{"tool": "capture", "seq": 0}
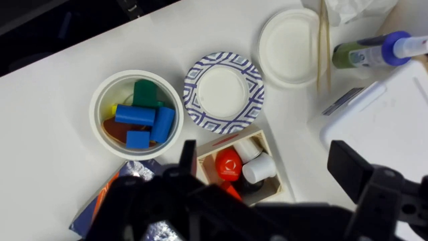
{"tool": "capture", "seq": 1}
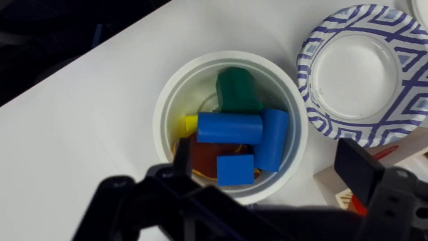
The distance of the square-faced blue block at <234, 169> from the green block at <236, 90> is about 8.1 cm.
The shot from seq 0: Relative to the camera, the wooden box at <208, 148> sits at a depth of 46.1 cm.
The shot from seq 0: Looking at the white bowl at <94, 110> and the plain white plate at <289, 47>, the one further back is the plain white plate.
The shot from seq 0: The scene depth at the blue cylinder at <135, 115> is 40.9 cm.
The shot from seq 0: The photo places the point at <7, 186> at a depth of 46.7 cm.
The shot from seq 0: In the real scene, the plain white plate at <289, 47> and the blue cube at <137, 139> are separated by 33.7 cm, point to point.
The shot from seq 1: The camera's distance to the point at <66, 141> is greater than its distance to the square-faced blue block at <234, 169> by 5.6 cm.
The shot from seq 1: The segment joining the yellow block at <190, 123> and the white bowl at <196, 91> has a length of 3.6 cm.
